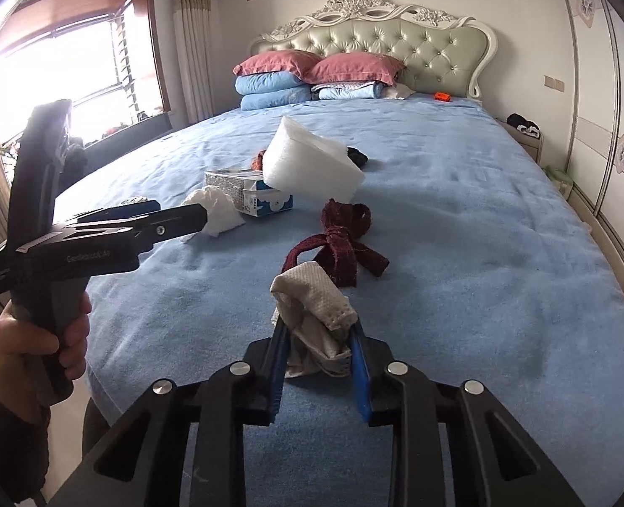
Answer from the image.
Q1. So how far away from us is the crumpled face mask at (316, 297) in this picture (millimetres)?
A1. 109

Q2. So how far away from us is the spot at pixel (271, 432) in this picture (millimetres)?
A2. 97

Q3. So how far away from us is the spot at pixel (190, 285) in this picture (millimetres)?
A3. 193

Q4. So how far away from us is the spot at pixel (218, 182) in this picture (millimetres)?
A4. 274

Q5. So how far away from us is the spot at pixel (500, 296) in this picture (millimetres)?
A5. 142

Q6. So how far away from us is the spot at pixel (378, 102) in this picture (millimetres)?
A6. 1154

